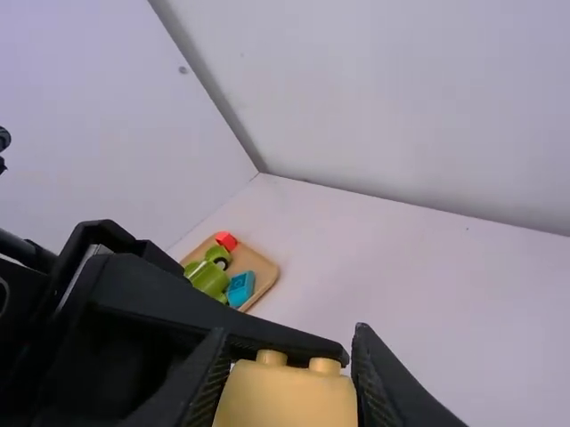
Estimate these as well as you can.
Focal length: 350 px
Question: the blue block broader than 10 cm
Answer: no

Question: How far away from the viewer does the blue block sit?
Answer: I'd say 52.1 cm.

